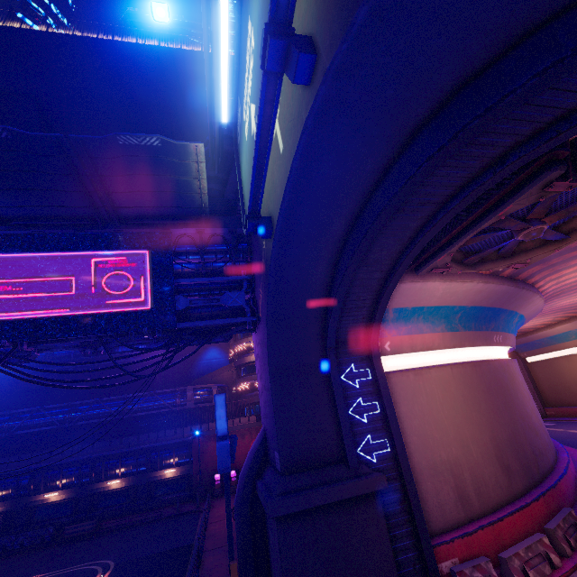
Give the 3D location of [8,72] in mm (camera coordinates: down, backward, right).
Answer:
(-40299, -53844, -52245)

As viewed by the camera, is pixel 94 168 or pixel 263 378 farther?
pixel 263 378

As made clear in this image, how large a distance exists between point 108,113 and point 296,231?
2964 inches

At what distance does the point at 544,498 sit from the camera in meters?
13.6

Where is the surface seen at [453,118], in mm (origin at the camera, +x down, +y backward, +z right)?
(-3169, -5379, 3068)

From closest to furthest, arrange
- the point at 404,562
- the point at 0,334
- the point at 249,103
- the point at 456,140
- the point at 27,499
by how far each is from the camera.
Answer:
the point at 456,140, the point at 249,103, the point at 404,562, the point at 0,334, the point at 27,499

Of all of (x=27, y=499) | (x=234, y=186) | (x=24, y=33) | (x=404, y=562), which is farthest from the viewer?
(x=24, y=33)

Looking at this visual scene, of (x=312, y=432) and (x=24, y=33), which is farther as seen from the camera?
(x=24, y=33)

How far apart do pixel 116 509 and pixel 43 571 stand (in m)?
9.44

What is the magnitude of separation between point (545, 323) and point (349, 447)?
3918cm

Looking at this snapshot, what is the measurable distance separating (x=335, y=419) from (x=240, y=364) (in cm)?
2590

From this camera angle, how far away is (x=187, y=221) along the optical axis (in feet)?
43.7

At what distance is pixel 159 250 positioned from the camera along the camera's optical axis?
12852 mm

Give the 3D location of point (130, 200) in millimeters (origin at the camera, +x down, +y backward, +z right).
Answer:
(-3675, -12062, -6616)

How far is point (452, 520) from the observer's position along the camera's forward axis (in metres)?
11.8

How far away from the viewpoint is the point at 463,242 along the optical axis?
9273 mm

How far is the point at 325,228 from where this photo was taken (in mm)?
9383

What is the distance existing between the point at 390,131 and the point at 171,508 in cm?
3379

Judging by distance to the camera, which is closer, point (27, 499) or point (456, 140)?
point (456, 140)

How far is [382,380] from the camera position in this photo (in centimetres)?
1265

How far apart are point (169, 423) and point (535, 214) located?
34.2 m

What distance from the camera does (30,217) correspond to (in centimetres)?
1191

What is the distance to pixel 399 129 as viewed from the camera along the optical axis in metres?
6.19
